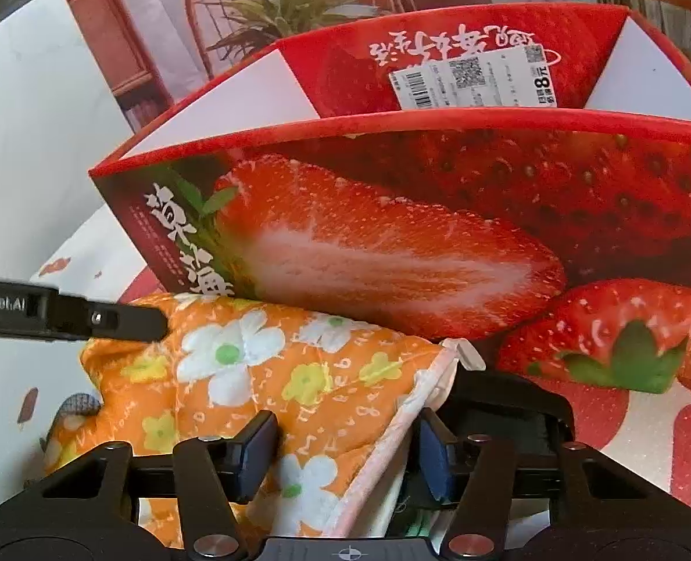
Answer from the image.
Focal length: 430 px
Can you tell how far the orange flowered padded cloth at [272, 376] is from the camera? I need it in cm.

14.6 centimetres.

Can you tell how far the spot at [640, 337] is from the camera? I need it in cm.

14.2 centimetres.

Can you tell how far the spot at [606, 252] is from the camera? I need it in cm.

12.6 centimetres.

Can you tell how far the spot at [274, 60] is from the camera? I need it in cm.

35.8 centimetres.

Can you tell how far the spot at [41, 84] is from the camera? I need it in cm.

89.7 centimetres.

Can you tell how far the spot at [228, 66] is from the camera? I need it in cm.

72.4 centimetres.

